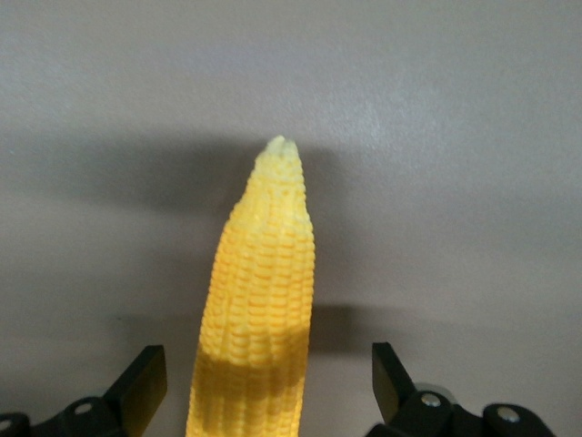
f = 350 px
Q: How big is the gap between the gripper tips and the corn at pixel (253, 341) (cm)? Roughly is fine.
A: 4 cm
